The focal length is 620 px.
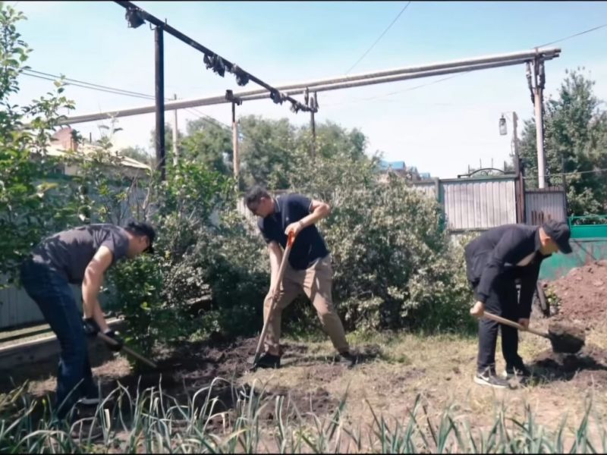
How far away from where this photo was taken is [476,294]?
17.1 ft

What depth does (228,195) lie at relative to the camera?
7445 millimetres

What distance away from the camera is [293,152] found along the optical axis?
879 cm

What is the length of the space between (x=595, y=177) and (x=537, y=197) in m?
0.92

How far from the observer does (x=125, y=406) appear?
16.3 ft

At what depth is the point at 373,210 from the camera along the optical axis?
7348mm

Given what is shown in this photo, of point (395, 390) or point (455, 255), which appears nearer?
point (395, 390)

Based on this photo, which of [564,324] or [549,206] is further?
[549,206]

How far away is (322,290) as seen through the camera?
19.4 feet

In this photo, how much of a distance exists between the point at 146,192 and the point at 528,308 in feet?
13.2

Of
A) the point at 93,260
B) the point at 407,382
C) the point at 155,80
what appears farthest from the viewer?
the point at 155,80

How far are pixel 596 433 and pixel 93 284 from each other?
332 cm

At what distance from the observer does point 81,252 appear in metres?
4.46

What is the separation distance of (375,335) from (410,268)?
2.95 ft

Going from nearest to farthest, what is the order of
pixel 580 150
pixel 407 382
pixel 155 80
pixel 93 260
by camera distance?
pixel 93 260 < pixel 407 382 < pixel 580 150 < pixel 155 80

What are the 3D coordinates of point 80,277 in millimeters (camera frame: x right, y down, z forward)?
(-1626, 363, 4559)

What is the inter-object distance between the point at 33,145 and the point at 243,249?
9.75 feet

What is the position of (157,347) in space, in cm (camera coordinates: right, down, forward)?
(-154, 127, 657)

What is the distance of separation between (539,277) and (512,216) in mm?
979

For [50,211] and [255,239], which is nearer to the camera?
[50,211]

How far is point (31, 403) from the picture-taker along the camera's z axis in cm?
445

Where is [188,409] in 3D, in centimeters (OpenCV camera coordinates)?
(-75, 118, 405)

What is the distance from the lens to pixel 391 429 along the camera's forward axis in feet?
12.4
